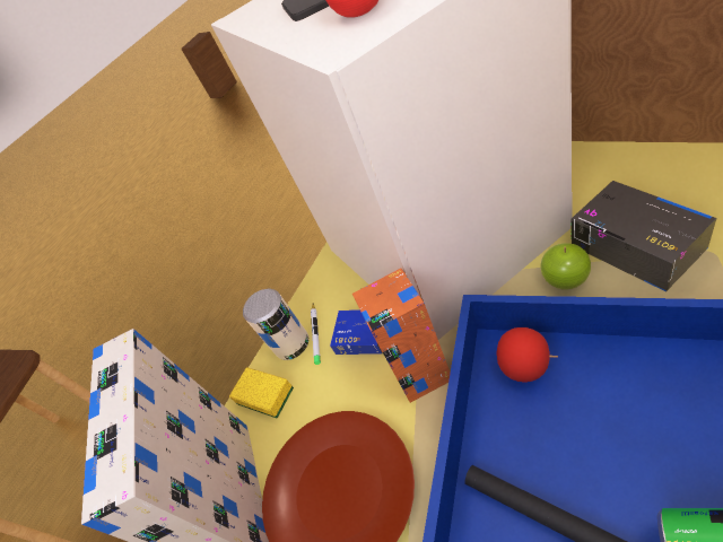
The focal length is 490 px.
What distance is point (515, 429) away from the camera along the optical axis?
63.5cm

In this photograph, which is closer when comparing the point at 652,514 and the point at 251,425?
the point at 652,514

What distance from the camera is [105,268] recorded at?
2.375 metres

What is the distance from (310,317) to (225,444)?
0.281 m

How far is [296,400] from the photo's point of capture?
776 mm

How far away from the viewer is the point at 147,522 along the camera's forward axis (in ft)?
1.510

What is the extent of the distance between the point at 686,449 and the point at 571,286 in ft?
0.821

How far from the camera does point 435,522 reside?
1.733 feet

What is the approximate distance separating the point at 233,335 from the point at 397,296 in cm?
134.1

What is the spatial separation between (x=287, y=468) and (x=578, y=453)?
0.387 metres

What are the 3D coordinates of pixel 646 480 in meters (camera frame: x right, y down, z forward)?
(0.324, 0.238, 0.554)

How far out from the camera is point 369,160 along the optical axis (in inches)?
20.23

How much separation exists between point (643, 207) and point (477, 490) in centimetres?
47.3

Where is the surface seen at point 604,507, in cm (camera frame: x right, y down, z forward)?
(27.4, 26.7, 55.0)

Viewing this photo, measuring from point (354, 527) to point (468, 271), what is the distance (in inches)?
14.85

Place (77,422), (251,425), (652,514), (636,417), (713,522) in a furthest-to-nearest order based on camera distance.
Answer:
(77,422), (251,425), (636,417), (652,514), (713,522)

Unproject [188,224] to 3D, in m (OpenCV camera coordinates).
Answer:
(-0.851, -0.230, 2.396)

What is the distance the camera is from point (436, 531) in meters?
0.527

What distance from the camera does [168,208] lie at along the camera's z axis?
8.369 feet

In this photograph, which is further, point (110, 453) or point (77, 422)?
point (77, 422)

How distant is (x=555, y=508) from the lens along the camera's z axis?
1.784 ft

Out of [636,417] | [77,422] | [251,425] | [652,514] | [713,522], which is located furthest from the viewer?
[77,422]

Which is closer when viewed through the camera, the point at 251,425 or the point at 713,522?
the point at 713,522
